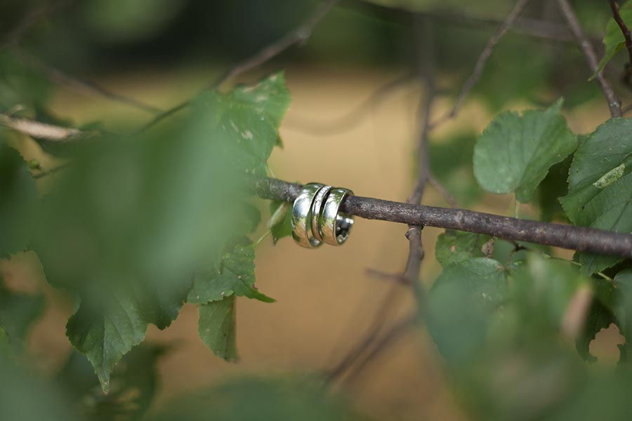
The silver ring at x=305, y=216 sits 28 cm from the camera.
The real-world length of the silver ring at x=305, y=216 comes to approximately 2 cm.
